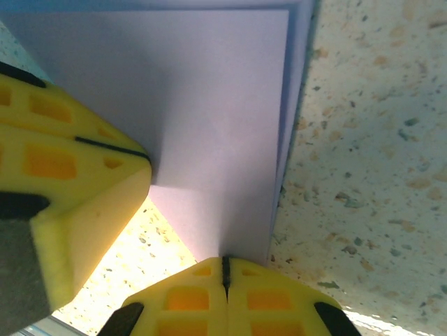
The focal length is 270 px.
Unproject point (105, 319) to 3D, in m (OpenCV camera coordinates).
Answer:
(-0.066, 0.082, 0.149)

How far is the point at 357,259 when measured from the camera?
0.238 ft

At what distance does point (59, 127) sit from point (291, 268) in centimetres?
7.5

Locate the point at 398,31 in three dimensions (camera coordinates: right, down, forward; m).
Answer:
(0.033, -0.026, 0.051)

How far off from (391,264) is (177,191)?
0.205 feet

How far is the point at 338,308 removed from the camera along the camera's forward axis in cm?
6.0

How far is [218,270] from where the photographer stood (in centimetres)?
7.9

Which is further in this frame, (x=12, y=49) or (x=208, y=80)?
(x=12, y=49)

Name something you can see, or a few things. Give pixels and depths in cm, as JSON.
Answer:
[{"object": "paper", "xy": [209, 105], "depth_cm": 7.0}]

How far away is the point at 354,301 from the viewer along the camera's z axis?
0.256ft

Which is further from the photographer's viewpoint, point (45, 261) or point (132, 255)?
point (132, 255)

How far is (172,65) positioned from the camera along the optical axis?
70mm

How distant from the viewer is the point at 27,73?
0.251ft

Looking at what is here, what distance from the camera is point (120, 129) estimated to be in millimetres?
84

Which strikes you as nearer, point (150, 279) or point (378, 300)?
point (378, 300)

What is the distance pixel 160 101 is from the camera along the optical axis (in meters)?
0.07

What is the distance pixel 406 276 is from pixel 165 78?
3.16 inches

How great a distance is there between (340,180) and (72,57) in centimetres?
8.4
